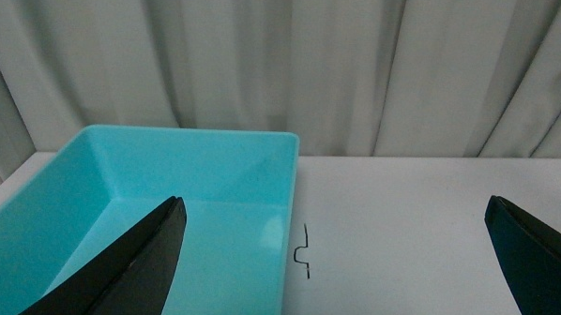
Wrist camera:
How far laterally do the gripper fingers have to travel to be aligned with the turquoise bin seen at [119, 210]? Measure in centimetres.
22.1cm left
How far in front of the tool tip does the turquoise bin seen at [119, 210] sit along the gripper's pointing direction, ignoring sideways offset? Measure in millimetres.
~257mm
